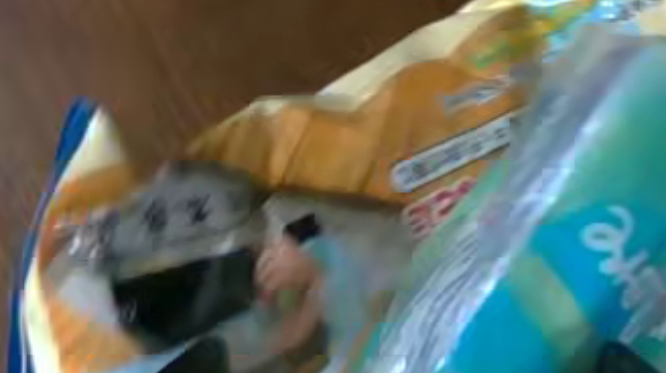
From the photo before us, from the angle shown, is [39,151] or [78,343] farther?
[39,151]

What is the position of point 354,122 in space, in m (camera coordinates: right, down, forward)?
(0.004, -0.011, 0.112)

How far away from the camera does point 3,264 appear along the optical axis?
0.506 feet

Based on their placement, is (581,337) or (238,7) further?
(238,7)

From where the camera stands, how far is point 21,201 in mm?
155

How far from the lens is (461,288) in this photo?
3.73 inches

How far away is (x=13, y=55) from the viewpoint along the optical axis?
158mm

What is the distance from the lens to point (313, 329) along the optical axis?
4.08 inches

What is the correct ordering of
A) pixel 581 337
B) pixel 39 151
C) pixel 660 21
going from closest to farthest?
pixel 581 337 < pixel 660 21 < pixel 39 151

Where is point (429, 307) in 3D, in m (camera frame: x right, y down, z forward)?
(0.014, 0.017, 0.096)

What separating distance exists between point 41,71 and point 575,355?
0.429ft

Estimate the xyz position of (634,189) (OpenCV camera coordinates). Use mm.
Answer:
(45, 1, 95)

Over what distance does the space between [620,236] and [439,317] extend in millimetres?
30

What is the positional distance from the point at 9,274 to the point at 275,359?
0.08 metres

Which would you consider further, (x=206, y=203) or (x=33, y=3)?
(x=33, y=3)

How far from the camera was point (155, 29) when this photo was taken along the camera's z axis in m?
0.16

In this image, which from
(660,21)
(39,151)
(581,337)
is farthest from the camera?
(39,151)

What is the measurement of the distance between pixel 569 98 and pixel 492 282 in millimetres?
31

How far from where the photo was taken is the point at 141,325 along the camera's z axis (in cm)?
10.7

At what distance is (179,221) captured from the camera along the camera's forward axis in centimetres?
10.8

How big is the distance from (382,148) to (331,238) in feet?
0.06

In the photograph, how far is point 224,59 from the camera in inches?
6.31
